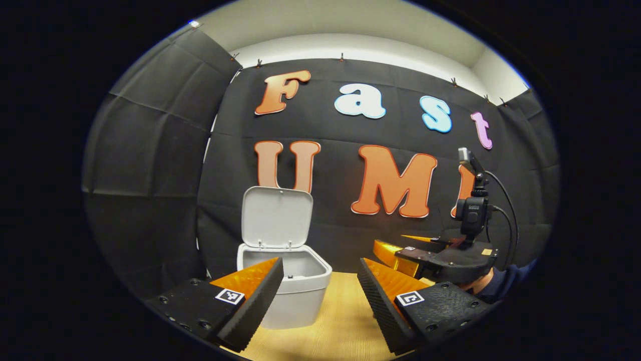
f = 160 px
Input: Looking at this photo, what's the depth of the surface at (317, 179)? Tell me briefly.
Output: It's 71.9 cm away.
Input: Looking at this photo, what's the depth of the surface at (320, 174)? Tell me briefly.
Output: It's 71.6 cm away.
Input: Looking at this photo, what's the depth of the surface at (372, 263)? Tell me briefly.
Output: It's 12.6 cm away.
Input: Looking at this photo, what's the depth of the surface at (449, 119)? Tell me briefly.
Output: It's 62.2 cm away.
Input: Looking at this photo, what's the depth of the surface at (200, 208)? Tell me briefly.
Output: It's 70.8 cm away.
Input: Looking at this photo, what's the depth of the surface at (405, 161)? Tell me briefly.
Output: It's 64.5 cm away.
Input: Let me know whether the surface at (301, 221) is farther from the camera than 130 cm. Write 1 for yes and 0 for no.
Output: 0
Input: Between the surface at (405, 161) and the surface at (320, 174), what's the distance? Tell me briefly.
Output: Roughly 39.8 cm in a straight line.
